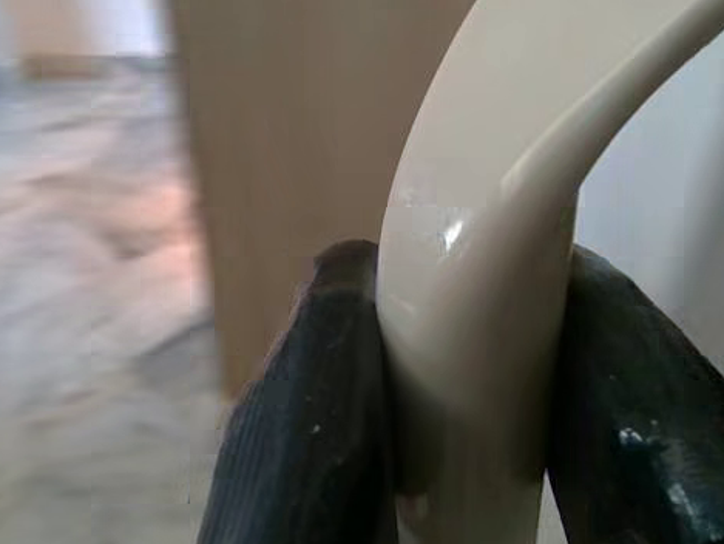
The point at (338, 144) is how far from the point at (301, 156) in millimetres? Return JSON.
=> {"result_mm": 54}
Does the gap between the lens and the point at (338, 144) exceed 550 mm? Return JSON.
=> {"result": true}
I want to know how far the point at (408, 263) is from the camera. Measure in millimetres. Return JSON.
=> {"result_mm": 65}
